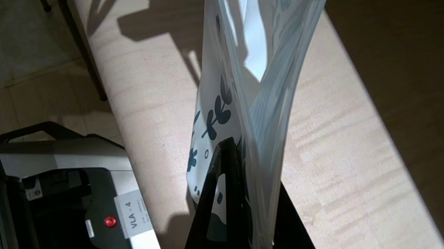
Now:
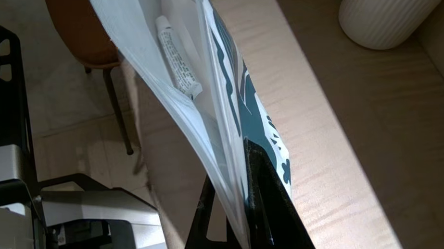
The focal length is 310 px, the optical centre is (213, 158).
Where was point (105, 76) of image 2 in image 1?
[62, 6]
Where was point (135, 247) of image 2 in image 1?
[116, 194]
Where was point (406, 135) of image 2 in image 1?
[408, 33]
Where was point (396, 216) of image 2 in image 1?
[396, 125]
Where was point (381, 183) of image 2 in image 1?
[379, 90]
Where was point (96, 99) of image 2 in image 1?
[61, 41]
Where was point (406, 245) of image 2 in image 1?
[407, 158]
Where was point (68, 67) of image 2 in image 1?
[23, 7]
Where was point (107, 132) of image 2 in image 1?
[77, 78]
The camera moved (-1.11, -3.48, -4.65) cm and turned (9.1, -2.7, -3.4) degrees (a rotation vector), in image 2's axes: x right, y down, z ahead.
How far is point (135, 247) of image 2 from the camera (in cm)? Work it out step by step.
Same point in image 1: (116, 194)
Lens distortion: small
Corrected for the turn = (116, 194) rotated by (-9.1, 2.7, 3.4) degrees = (126, 239)
Shift in x = 126 - 135 = -9 px, too small to triangulate
Estimated depth ≈ 80.2 cm
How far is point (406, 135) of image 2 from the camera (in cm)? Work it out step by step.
Same point in image 1: (408, 33)
Lens distortion: small
Corrected for the turn = (408, 33) rotated by (-9.1, 2.7, 3.4) degrees = (425, 96)
Shift in y = 96 - 135 = -39 px
Pixels from centre = 96 - 158 = -62 px
Depth = (focal length · move down - pixels from centre · move ahead) / shift = (310 · (-3.48) - (-62) · (-4.65)) / (-39) = (-1078.8 - 288.3) / (-39) = -1367.1 / (-39) = 35.1 cm
